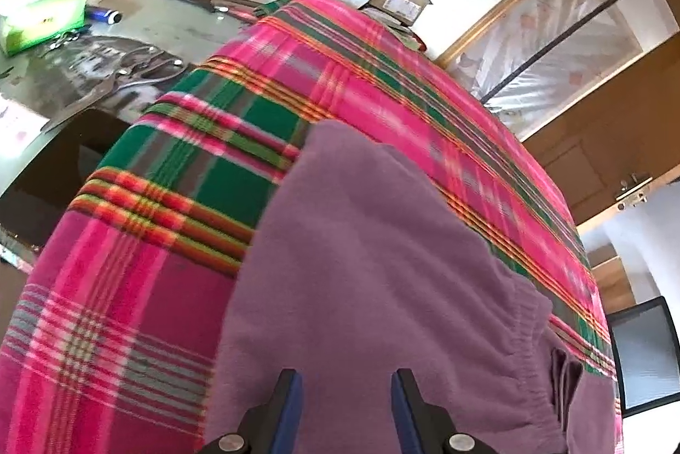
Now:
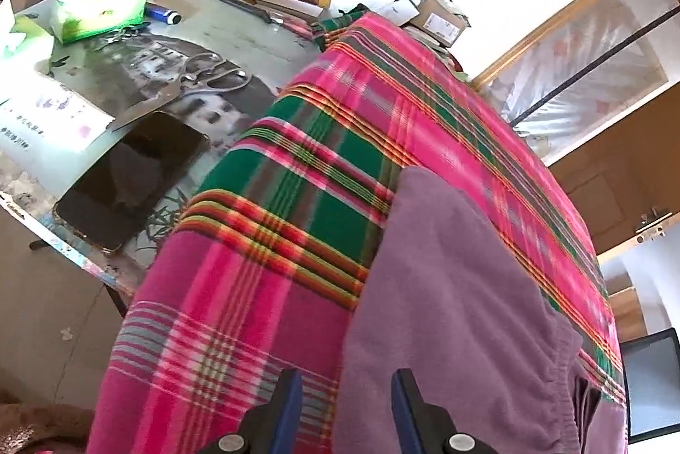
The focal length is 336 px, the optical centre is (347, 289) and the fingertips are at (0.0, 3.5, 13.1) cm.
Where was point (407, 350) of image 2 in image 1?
[297, 318]
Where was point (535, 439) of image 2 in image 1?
[492, 419]
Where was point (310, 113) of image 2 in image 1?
[216, 83]
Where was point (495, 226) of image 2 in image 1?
[441, 186]
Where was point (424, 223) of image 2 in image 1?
[325, 175]
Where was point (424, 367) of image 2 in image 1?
[320, 337]
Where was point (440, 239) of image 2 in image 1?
[346, 191]
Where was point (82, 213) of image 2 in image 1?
[15, 213]
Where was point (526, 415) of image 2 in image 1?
[480, 392]
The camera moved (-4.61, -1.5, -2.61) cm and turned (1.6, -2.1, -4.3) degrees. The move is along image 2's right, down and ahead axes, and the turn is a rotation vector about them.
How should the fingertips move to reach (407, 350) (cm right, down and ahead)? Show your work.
In image 1: (297, 318)
Lens distortion: small
Without the rotation = (297, 318) rotated by (-1.6, 2.1, 4.3) degrees = (307, 324)
Shift in x = 307 − 407 = -100 px
Pixels from centre = 307 − 347 = -40 px
Depth = (focal length × move right − pixels from centre × move ahead) ÷ shift = (336 × (-4.61) − (-40) × (-2.61)) ÷ (-100) = (-1548.96 − 104.4) ÷ (-100) = -1653.36 ÷ (-100) = 16.5 cm
Right of the camera = (x − centre x) × depth ÷ focal length = (407 − 347) × 16.5 ÷ 336 = 2.9 cm
Down from the camera = (y − centre y) × depth ÷ focal length = (350 − 289) × 16.5 ÷ 336 = 3.0 cm
From the fingertips = (right, down, depth) − fingertips = (2.9, 3.0, 16.5) − (0.0, 3.5, 13.1) = (2.9, -0.5, 3.4) cm
Is that point where the fingertips would close? no
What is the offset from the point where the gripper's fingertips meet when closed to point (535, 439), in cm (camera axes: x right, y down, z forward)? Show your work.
In image 1: (492, 419)
Lens distortion: too large to triangulate
Estimated depth ≈ 18.6 cm
Right of the camera ≈ 12.8 cm
Down from the camera ≈ 10.2 cm
From the fingertips = (right, down, depth) − fingertips = (12.8, 10.2, 18.6) − (0.0, 3.5, 13.1) = (12.8, 6.7, 5.5) cm
Is that point where the fingertips would close? no
